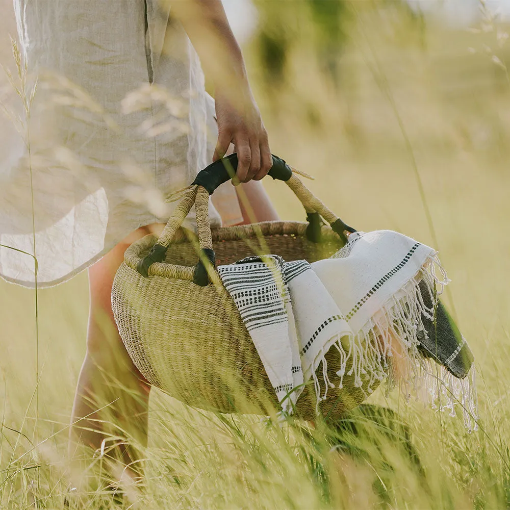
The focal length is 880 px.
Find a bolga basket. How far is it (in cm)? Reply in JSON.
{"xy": [205, 313], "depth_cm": 114.1}
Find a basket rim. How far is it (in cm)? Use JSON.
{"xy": [217, 237], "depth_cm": 149.6}
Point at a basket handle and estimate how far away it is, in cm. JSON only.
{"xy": [202, 212], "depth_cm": 124.9}
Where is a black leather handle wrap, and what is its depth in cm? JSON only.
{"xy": [229, 171], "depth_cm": 121.4}
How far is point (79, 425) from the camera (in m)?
1.423
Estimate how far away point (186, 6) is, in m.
1.225
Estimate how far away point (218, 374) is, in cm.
115.0
